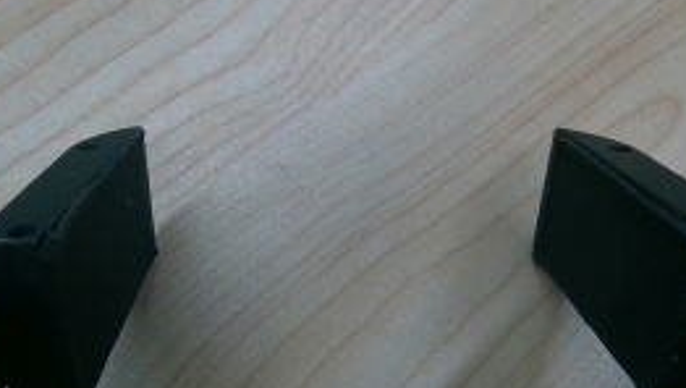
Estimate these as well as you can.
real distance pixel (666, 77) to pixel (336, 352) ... 91 mm
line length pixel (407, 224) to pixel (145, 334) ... 50 mm
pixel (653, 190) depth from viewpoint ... 74 mm
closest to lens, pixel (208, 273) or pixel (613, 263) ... Pixel (613, 263)
